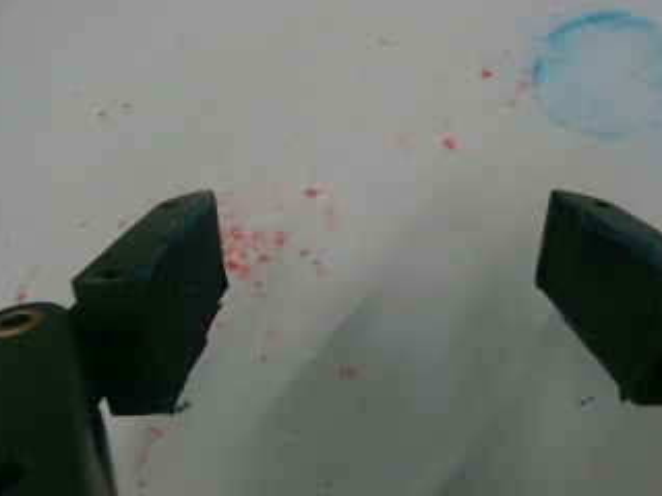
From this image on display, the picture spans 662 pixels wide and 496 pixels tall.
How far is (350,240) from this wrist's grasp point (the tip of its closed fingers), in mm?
28

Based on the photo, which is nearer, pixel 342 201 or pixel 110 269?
pixel 110 269

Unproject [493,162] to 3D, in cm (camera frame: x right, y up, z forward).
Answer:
(4.8, 2.6, 13.1)

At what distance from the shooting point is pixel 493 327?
11.2 centimetres

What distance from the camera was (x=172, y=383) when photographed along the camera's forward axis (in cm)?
8.4

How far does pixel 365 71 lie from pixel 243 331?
0.10 m

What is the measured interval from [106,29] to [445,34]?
167mm

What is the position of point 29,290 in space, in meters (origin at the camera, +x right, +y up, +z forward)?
(-0.106, -0.015, 0.164)

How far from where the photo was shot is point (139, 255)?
8.0 centimetres

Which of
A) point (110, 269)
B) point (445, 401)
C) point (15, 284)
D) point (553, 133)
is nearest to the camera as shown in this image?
point (110, 269)

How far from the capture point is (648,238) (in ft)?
0.24

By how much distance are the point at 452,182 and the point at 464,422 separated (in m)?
0.07

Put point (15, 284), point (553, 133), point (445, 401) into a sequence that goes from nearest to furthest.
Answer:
point (445, 401), point (553, 133), point (15, 284)

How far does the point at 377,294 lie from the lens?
0.409 ft

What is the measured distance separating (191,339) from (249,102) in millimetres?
109

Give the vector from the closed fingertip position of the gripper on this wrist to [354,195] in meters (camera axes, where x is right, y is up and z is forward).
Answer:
(-0.004, 0.012, 0.033)

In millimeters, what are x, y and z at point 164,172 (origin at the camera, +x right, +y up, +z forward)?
(-61, 28, 169)

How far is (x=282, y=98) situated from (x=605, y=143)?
10.9cm

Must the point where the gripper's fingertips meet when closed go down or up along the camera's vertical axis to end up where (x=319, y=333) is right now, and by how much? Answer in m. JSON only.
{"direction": "down", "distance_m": 0.028}

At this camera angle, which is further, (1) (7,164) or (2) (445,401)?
(1) (7,164)

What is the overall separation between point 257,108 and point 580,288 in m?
0.13

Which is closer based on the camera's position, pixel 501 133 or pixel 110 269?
pixel 110 269

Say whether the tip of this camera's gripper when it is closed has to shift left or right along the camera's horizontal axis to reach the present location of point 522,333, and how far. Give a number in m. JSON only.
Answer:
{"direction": "right", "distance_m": 0.036}

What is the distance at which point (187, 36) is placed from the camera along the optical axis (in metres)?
0.20

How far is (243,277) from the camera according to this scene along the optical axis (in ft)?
0.46

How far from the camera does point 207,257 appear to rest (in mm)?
101

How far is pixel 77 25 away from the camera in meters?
0.23
